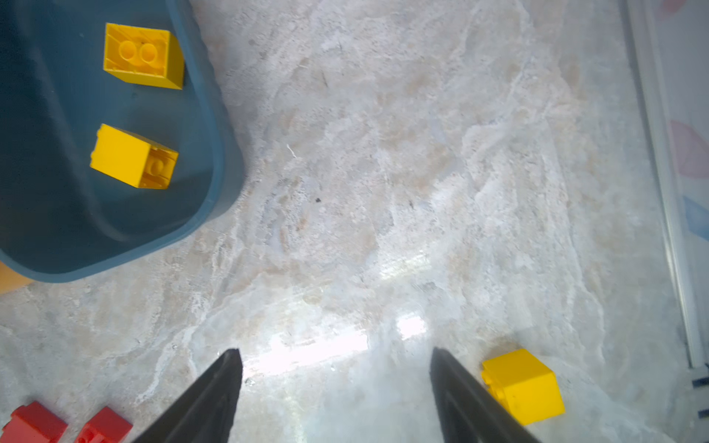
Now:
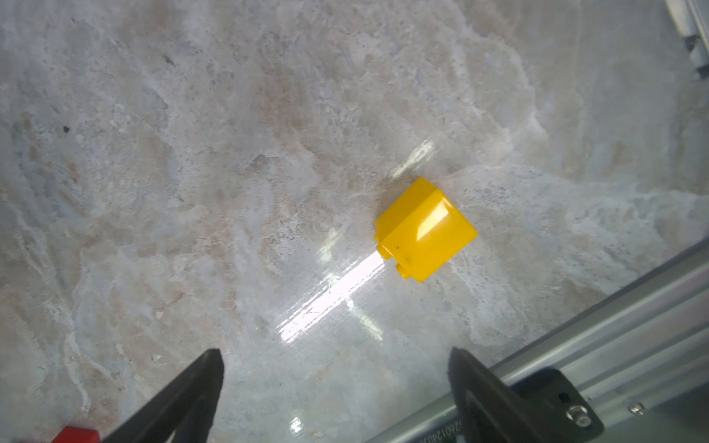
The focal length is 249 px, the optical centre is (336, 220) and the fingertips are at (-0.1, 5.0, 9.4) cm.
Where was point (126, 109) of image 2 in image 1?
[366, 212]
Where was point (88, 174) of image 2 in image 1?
[310, 231]
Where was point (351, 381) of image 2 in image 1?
out of view
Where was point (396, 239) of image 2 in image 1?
[515, 390]
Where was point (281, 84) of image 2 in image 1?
[468, 252]
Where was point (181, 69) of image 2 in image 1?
[416, 213]
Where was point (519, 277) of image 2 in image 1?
out of view
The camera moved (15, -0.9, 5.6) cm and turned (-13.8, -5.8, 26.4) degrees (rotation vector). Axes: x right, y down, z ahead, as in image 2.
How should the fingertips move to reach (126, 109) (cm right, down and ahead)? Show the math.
In image 1: (366, 212)
Lens distortion: small
Corrected for the turn = (366, 212) rotated by (13.8, 5.8, -26.4) degrees = (372, 132)
Disparity in x = 372 - 126 = 246 px
Pixels from centre = 372 - 336 = 36 px
Depth = (focal length * move right - pixels from centre * move ahead) / disparity = (249 * 15 - 36 * 5.6) / 246 = (3735 - 201.6) / 246 = 3533.4 / 246 = 14.4 cm
Right of the camera: about -12.1 cm
Down from the camera: about -6.1 cm
From the fingertips = (right, down, depth) - fingertips = (-12.1, -6.1, 14.4) - (-0.1, 5.0, 9.4) = (-12.0, -11.1, 5.0) cm
Would the fingertips close on that exact spot? no
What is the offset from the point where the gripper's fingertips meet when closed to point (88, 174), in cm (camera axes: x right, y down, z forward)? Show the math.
In image 1: (310, 231)
Lens distortion: small
Corrected for the turn = (310, 231) rotated by (13.8, 5.8, -26.4) degrees = (328, 177)
Disparity in x = 328 - 88 = 240 px
Pixels from centre = 328 - 336 = -8 px
Depth = (focal length * move right - pixels from centre * move ahead) / disparity = (249 * 15 - (-8) * 5.6) / 240 = (3735 - (-44.8)) / 240 = 3779.8 / 240 = 15.7 cm
Right of the camera = (x - centre x) * depth / focal length = (88 - 336) * 15.7 / 249 = -15.6 cm
Down from the camera = (y - centre y) * depth / focal length = (174 - 220) * 15.7 / 249 = -2.9 cm
From the fingertips = (right, down, depth) - fingertips = (-15.6, -2.9, 15.7) - (-0.1, 5.0, 9.4) = (-15.5, -7.9, 6.3) cm
Would the fingertips close on that exact spot? no
